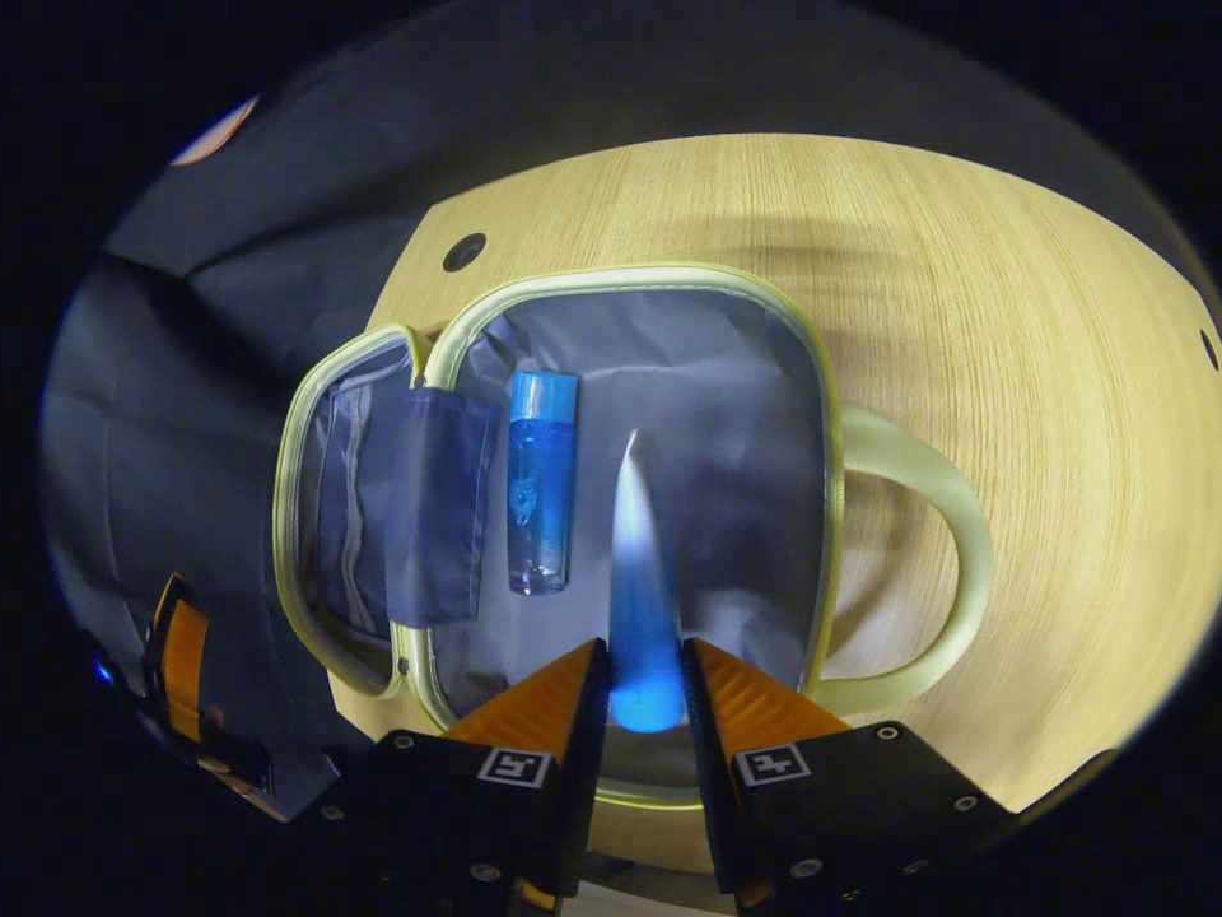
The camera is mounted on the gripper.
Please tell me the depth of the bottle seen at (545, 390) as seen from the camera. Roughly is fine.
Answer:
Around 24 centimeters.
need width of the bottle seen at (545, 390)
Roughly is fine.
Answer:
Around 4 centimeters.
